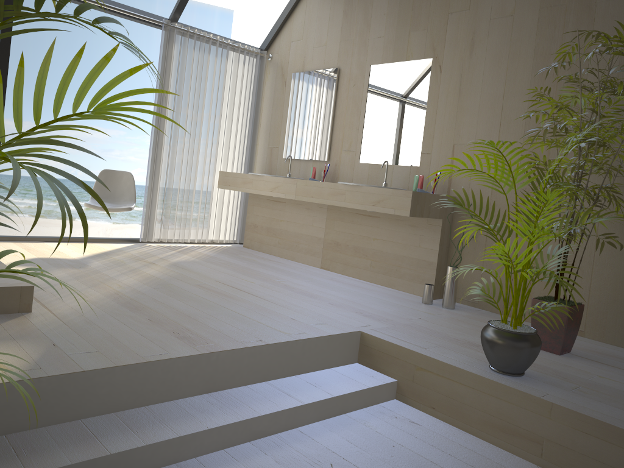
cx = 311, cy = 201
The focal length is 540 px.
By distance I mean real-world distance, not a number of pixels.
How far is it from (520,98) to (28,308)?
10.6 feet

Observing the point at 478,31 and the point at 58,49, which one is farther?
the point at 58,49

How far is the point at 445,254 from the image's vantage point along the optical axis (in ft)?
13.2

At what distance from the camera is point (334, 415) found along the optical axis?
237 cm

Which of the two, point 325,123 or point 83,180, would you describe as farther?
point 83,180

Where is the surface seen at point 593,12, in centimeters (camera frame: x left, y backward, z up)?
(-177, -339, 119)

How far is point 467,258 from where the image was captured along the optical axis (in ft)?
12.9

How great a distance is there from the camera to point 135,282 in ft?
11.1

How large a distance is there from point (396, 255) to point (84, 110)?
1229 cm

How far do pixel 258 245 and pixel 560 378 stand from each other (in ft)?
11.7

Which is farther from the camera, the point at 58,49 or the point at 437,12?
the point at 58,49

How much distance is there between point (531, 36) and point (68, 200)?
43.2 ft

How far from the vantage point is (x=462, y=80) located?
4057 mm

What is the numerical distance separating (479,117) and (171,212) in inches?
117

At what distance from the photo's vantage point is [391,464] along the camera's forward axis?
2.01 meters

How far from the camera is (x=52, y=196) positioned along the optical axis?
13963mm

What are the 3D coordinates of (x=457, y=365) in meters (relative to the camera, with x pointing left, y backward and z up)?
(-0.66, -2.44, -0.74)

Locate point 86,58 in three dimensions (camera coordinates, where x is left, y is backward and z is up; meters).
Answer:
(5.89, -14.11, 3.74)

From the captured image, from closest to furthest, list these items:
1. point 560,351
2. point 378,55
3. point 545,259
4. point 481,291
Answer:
point 481,291 → point 560,351 → point 545,259 → point 378,55

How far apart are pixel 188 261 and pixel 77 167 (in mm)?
3615

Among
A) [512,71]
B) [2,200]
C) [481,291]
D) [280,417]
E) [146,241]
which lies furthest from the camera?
[2,200]

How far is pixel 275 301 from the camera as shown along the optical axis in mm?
3303

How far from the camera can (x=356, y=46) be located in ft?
16.0
